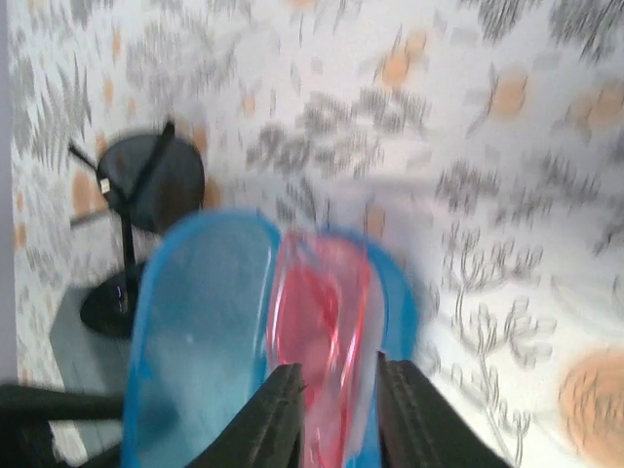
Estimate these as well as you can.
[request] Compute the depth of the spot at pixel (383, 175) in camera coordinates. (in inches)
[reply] Somewhere near 6.7 inches.
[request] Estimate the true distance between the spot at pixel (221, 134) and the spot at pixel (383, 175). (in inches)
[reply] Roughly 4.4 inches in a straight line.
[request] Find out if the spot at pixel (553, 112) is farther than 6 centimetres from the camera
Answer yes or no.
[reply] Yes.
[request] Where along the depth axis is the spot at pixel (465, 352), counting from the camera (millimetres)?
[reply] Around 148 millimetres.
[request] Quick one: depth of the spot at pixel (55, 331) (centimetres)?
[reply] It's about 33.2 centimetres away.
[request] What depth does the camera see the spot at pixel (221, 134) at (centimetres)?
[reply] Maybe 24.0 centimetres.
